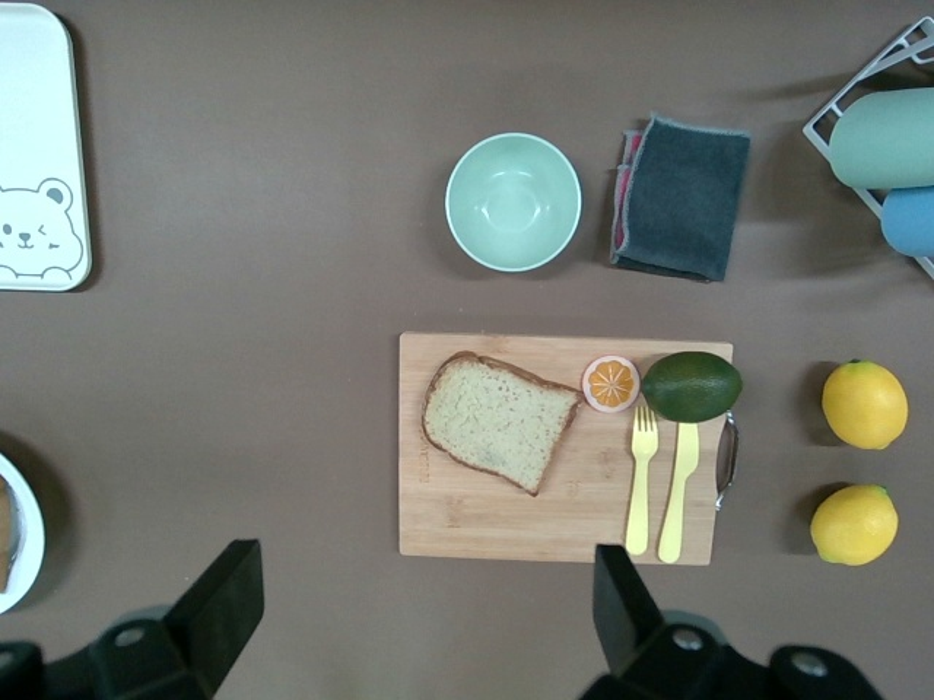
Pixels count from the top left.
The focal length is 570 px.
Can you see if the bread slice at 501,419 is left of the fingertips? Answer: No.
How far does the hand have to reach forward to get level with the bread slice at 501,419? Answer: 0.400 m.
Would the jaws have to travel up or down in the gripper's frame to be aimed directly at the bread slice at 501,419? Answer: To aim directly at the bread slice at 501,419, the end effector must shift, in its own frame, down.
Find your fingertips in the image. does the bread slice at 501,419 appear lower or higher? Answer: In the image, the bread slice at 501,419 appears higher than the fingertips.
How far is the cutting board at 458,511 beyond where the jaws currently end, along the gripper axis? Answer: 0.412 m more.
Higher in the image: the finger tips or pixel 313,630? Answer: The finger tips are higher in the image.
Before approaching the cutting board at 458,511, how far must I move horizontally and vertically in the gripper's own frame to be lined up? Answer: Go 0.002 m to the right and 0.155 m down.
